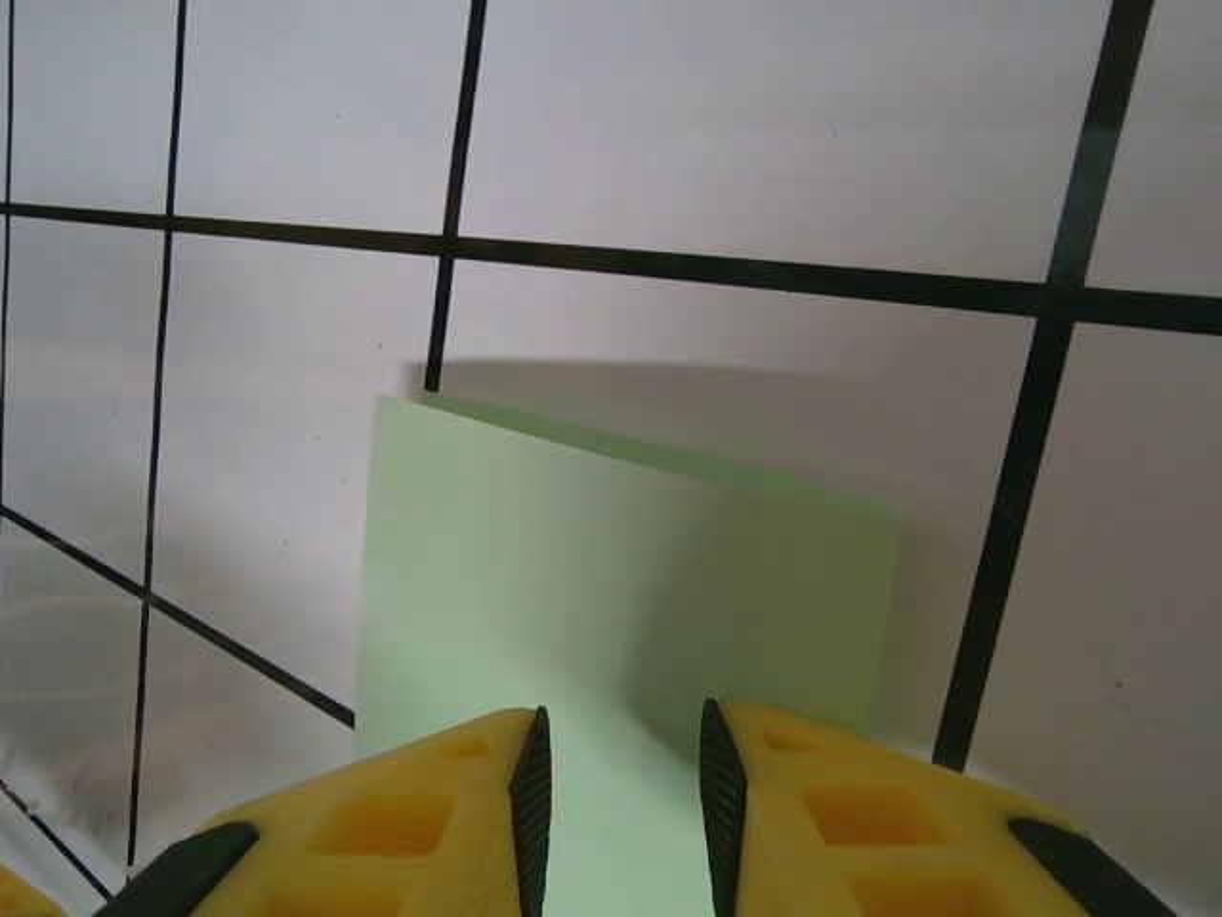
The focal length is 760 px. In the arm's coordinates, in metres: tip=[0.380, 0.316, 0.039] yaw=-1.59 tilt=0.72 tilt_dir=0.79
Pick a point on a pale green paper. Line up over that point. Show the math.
Pale green paper: pixel (613, 581)
Going straight down, the gripper lands at: (705, 699)
Offset right in the image ~ -0.015 m
Offset up in the image ~ 0.017 m
Image right, in the arm's axes = (cos(yaw), sin(yaw)) = (cos(-1.59), sin(-1.59)) = (-0.019, -1.000)
Image up, in the arm's axes = (-sin(yaw), cos(yaw)) = (1.000, -0.019)
Move = offset right * image right + offset up * image up = -0.015 * (-0.019, -1.000) + 0.017 * (1.000, -0.019) = (0.017, 0.015) m
Target = tip + move = (0.380, 0.316) + (0.017, 0.015) = (0.397, 0.331) m
Distance to move = sqrt(0.017**2 + 0.015**2) = 0.023 m
Lined up already (within 0.02 m)? 0.023 >= 0.02, so no
